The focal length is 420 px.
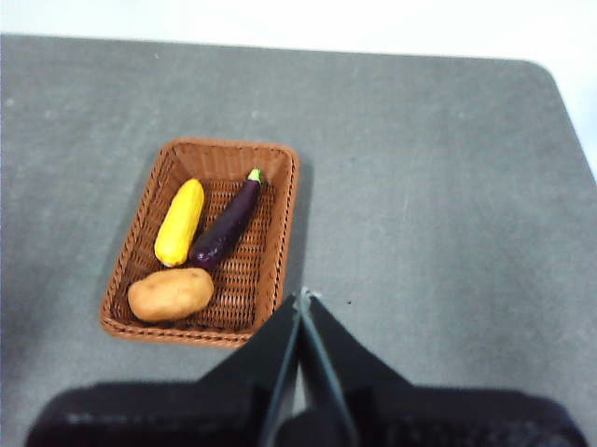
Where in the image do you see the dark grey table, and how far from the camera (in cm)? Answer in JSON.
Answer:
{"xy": [429, 186], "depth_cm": 63.5}

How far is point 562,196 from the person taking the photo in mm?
632

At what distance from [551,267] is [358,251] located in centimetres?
25.8

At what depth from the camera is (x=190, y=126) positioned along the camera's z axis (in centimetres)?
68.6

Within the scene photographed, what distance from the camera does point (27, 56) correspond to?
0.77 m

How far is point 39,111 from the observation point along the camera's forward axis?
2.266ft

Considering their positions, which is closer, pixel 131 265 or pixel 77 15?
pixel 131 265

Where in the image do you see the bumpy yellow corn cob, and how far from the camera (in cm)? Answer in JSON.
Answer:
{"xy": [180, 222], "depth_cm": 52.2}

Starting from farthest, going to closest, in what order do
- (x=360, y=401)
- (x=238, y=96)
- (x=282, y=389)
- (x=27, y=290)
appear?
(x=238, y=96), (x=27, y=290), (x=282, y=389), (x=360, y=401)

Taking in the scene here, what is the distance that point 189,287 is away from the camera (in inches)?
18.24

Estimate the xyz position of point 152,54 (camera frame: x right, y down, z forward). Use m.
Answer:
(-0.284, -0.312, 0.783)

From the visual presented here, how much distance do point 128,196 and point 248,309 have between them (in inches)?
9.97

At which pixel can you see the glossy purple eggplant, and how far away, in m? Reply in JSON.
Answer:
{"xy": [226, 222], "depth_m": 0.529}

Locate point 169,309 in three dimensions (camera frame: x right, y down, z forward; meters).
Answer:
(-0.147, 0.095, 0.455)

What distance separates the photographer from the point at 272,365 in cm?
8.5

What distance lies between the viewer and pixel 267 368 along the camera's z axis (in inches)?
3.29

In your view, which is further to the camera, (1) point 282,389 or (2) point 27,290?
(2) point 27,290

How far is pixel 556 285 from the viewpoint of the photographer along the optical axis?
0.55 meters

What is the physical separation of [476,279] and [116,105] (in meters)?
0.62

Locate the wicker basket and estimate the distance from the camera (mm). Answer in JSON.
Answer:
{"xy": [244, 277], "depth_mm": 532}

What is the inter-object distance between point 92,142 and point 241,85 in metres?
0.26

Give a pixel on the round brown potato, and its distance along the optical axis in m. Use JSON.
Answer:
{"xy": [171, 293], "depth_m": 0.455}
